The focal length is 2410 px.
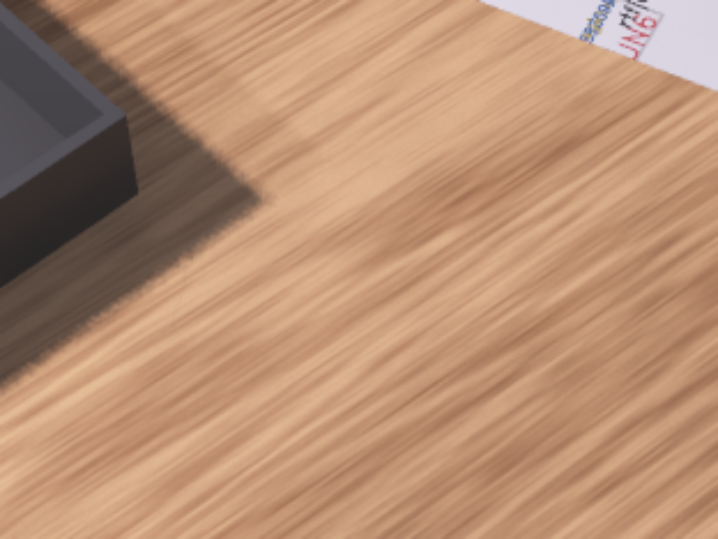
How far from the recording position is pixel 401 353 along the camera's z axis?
52.3 centimetres

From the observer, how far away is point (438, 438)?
0.510 metres

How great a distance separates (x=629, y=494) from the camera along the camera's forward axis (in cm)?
50.1

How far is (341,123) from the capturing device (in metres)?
0.561

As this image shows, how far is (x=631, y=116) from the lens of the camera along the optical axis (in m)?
0.561

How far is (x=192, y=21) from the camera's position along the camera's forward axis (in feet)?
1.903
